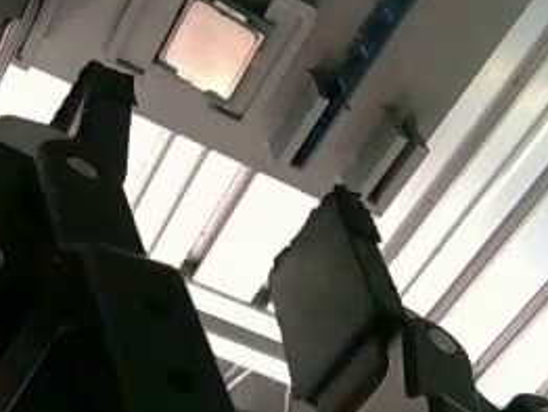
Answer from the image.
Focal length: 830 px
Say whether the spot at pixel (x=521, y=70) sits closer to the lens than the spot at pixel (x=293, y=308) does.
No
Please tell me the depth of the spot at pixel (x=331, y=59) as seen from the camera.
Approximately 33.6 cm.
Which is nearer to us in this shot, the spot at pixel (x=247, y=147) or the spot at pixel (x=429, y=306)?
The nearer one is the spot at pixel (x=247, y=147).
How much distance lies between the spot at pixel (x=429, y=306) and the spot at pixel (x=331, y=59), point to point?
About 14.3 cm.
